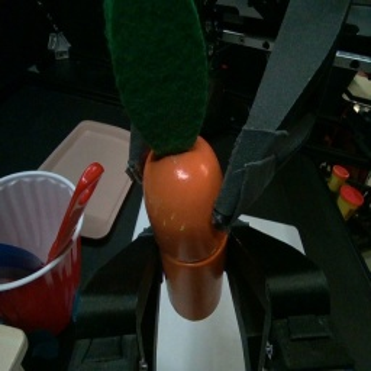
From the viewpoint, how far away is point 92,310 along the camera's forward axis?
70 mm

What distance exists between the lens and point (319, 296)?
0.072 meters

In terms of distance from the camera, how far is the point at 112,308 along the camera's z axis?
7.0 cm

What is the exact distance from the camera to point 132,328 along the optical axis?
70 millimetres

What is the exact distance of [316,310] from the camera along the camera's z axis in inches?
2.82

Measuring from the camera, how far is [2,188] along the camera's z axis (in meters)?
0.206

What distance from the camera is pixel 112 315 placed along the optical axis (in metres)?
0.069
